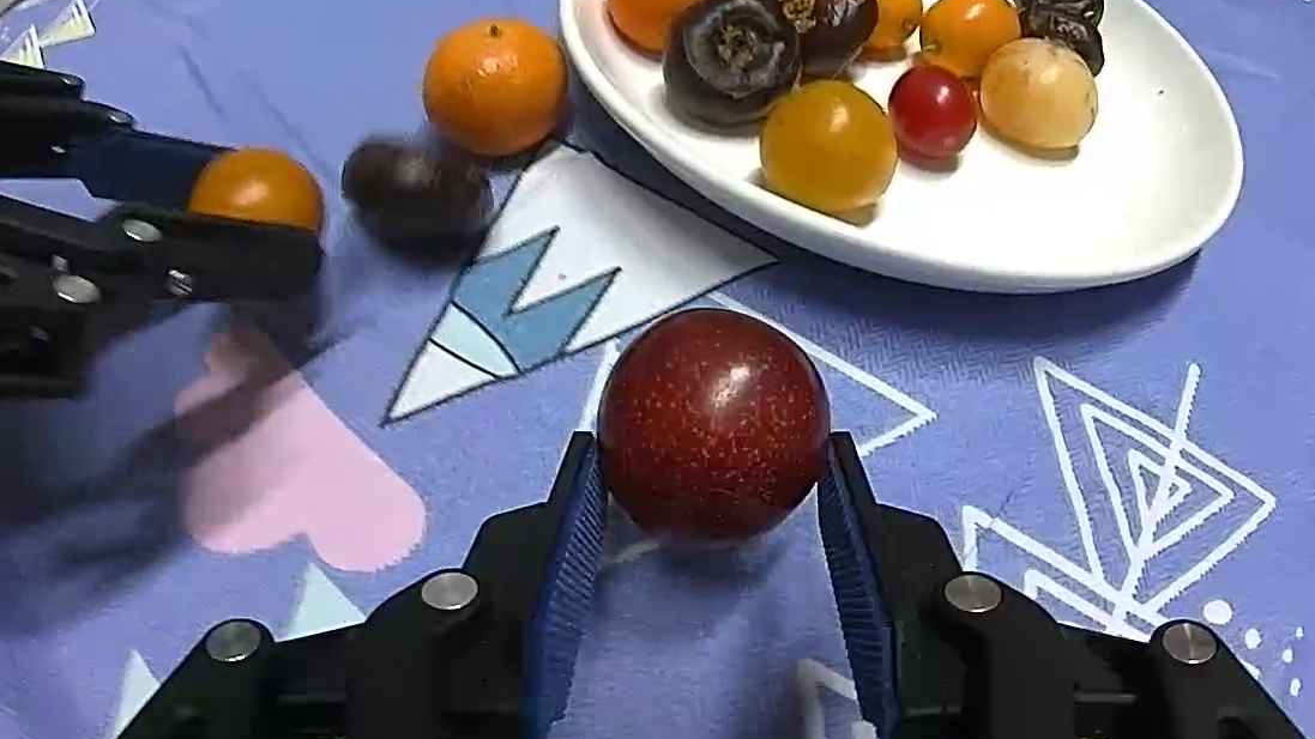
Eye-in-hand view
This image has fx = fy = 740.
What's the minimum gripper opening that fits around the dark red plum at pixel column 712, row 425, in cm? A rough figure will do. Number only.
4
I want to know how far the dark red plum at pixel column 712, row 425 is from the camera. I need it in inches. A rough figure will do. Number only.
4
